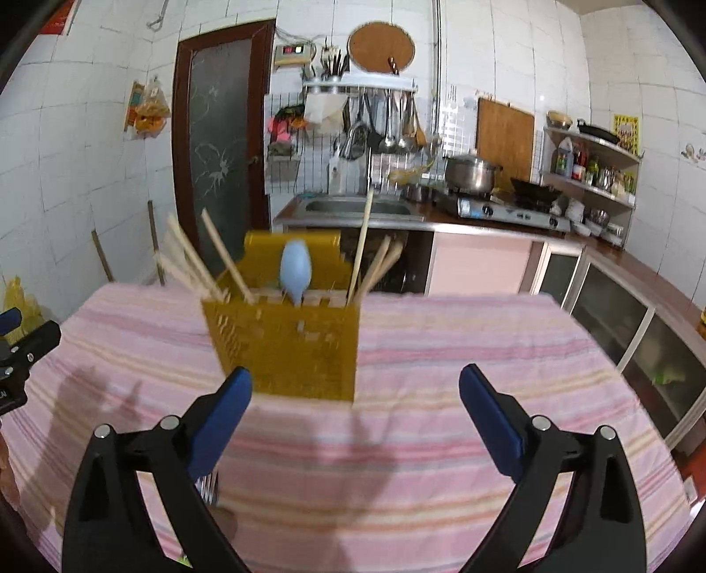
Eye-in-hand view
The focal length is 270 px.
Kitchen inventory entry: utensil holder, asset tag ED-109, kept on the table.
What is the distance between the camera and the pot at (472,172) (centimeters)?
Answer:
104.2 cm
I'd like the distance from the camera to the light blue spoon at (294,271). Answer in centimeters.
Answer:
27.3 cm
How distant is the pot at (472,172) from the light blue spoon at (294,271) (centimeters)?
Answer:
108.8 cm
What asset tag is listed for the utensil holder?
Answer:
ED-109
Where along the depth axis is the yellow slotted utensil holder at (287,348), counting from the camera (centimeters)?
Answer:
25.1 cm
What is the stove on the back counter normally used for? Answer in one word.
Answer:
Cooking
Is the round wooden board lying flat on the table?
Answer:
No, it's up on the wall.
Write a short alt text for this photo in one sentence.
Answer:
A robot gripper's view of a kitchen, with a utensil holder on a cloth-covered table.
